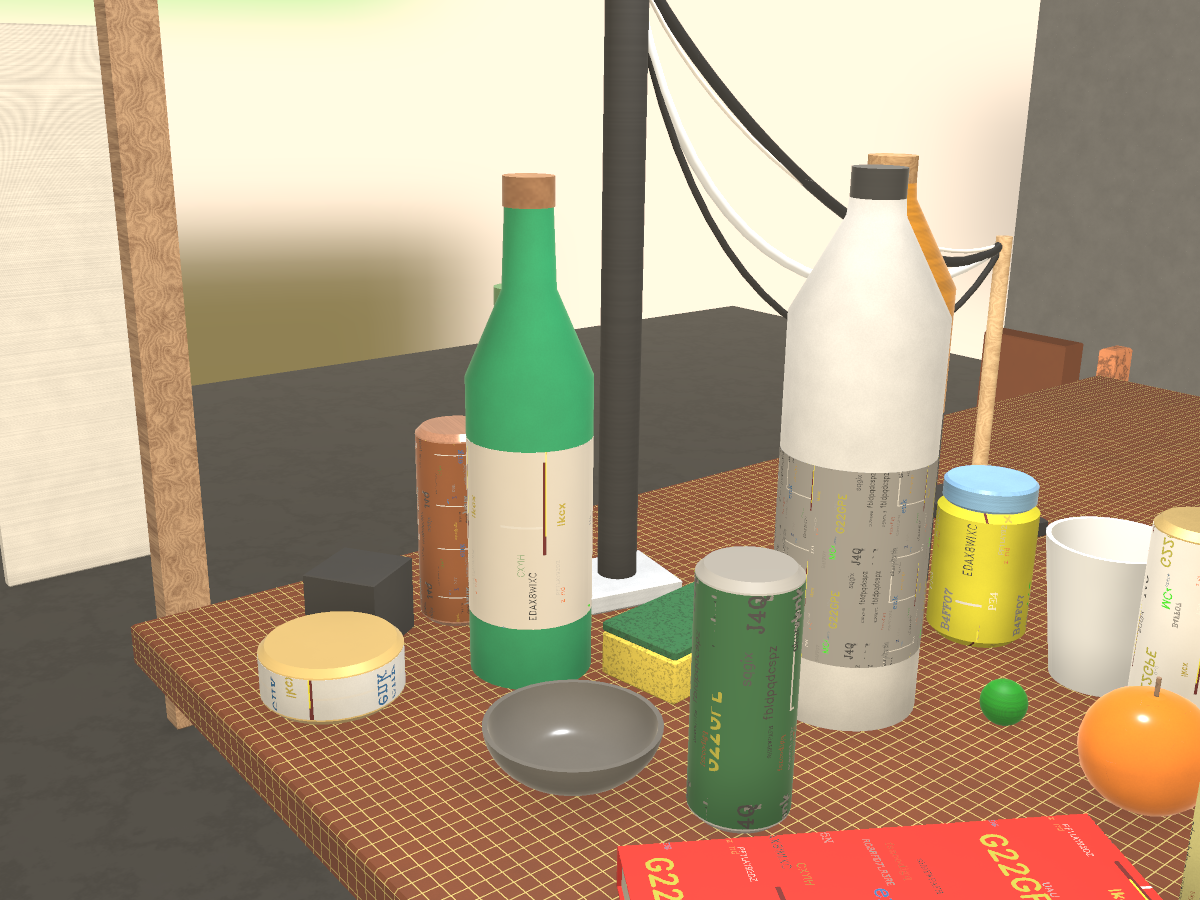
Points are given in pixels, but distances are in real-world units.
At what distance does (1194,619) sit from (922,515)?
0.482 ft

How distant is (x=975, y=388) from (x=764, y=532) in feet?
14.730

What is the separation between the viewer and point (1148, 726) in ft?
1.985

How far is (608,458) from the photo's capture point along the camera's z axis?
0.847 m

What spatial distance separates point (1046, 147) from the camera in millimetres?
3703

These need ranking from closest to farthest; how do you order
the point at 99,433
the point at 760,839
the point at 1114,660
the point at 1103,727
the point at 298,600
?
1. the point at 760,839
2. the point at 1103,727
3. the point at 1114,660
4. the point at 298,600
5. the point at 99,433

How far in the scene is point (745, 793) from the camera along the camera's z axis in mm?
598

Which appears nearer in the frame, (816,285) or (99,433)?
(816,285)

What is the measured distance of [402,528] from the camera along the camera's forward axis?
11.749ft

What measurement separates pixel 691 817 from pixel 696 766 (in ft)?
0.104

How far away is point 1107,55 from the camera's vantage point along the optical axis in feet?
11.504

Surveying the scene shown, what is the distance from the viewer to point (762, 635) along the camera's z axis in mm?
573

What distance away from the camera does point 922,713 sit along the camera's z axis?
0.725 meters

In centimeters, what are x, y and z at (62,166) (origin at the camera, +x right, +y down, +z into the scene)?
(-129.7, -68.4, 298.5)

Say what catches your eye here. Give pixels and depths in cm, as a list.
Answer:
- block (363, 586): 76.9 cm
- can (744, 687): 58.1 cm

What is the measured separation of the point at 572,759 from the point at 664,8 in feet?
1.516

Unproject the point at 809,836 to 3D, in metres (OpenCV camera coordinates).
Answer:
(0.097, 0.178, 0.571)

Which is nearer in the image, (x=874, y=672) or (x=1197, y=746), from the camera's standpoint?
(x=1197, y=746)
